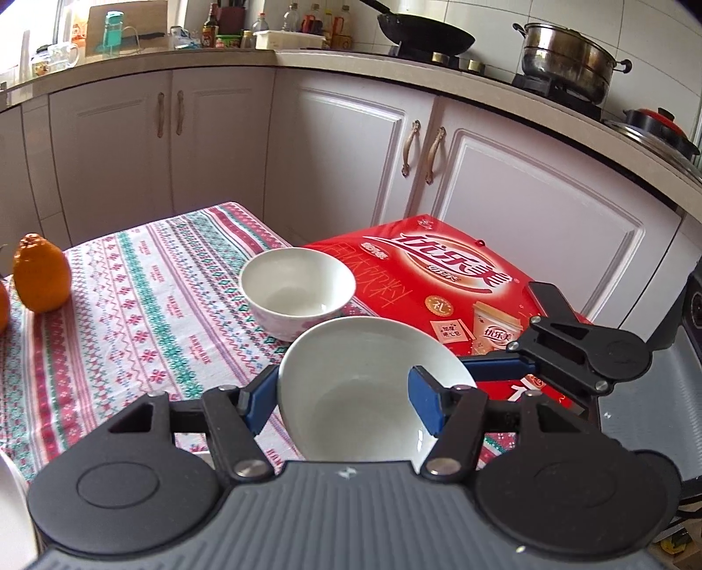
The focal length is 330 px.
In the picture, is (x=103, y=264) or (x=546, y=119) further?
(x=546, y=119)

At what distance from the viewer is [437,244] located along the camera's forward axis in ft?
1.811

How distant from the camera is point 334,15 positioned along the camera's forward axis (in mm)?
1050

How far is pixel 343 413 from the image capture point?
0.172m

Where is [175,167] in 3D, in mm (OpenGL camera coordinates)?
(-552, 409, -891)

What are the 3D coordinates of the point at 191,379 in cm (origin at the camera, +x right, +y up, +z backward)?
(-13.7, -7.4, -25.9)

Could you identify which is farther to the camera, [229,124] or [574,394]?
[229,124]

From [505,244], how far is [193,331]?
628mm

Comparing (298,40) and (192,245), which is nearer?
(192,245)

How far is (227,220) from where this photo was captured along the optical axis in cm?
48.2

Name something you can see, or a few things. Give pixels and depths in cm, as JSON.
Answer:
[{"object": "red carton", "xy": [439, 281], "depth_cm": 46.7}]

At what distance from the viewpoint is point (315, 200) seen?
3.381 feet

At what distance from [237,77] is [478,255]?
909mm

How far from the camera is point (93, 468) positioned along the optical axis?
0.152 ft

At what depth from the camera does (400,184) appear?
30.46 inches

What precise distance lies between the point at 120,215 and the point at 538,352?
3.596 feet

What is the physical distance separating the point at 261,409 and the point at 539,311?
484 mm

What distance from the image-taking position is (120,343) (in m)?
0.266
